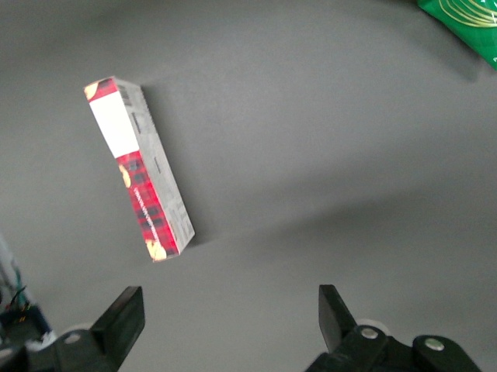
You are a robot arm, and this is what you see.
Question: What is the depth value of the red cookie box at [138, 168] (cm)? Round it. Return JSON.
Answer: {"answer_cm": 37}

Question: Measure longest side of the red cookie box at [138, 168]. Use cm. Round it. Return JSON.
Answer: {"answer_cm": 23}

